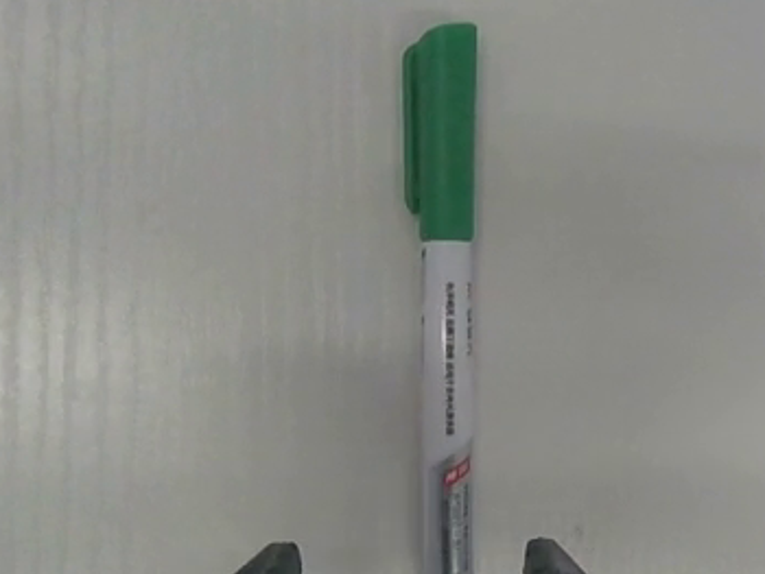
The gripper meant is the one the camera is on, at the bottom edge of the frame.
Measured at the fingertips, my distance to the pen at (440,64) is 4in.
